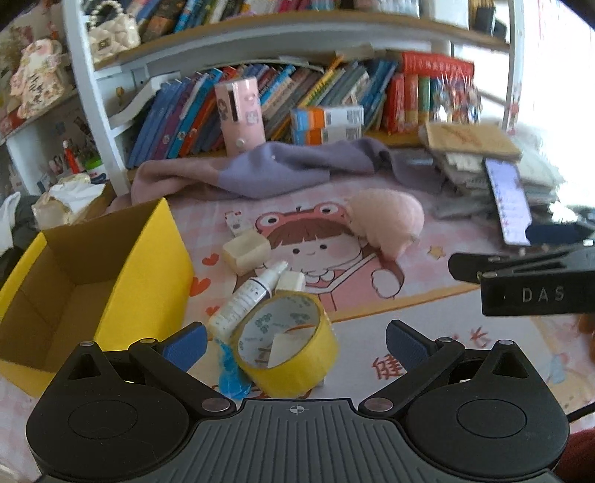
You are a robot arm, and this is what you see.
Out of the white bottle at x=243, y=297 and the blue wrapper at x=231, y=372, closest to the camera is the blue wrapper.
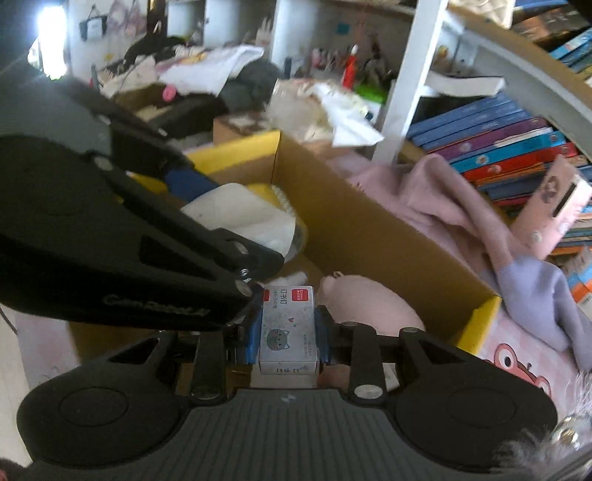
Out of the small staple box at x=288, y=329 and pixel x=309, y=281, closest to the camera is the small staple box at x=288, y=329.
